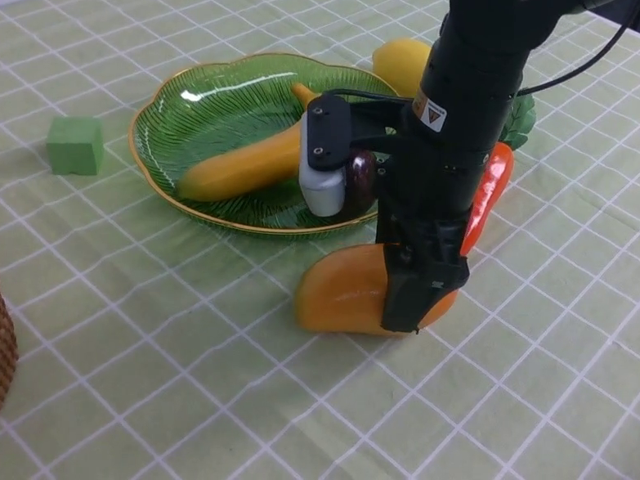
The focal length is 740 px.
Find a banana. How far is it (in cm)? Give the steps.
Position in the image: (243, 165)
Endpoints: (236, 150), (253, 191)
Apparent size = √((253 - 236)² + (191 - 150)²) = 44 px
Actual size ≈ 3.5 cm
Depth = focal length × actual size / apparent size = 740 × 3.5 / 44 = 58.9 cm
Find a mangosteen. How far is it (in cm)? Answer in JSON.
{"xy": [361, 178], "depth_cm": 44.6}
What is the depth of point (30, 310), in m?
0.50
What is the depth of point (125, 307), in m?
0.51
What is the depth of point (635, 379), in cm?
51.9
